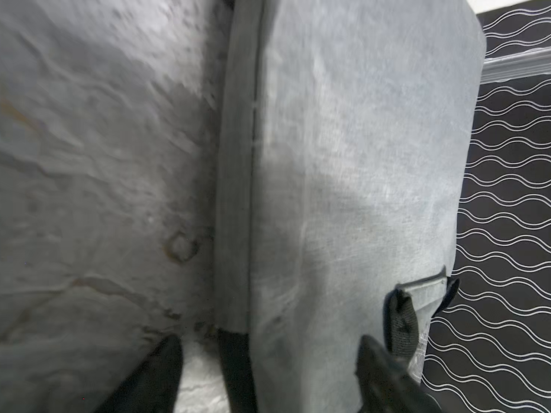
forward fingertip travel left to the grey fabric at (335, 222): 4 cm.
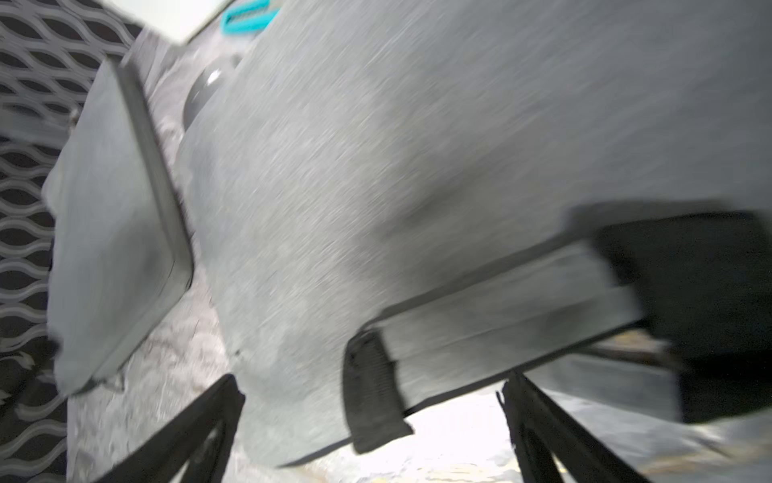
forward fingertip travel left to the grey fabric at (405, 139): 10 cm.
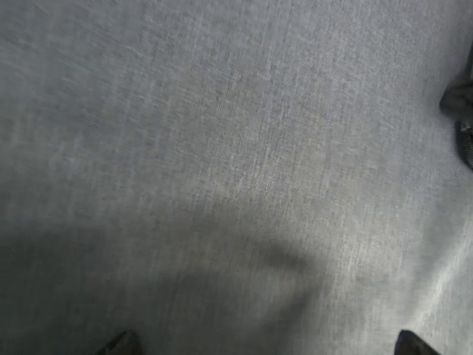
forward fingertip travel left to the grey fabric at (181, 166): 4 cm.
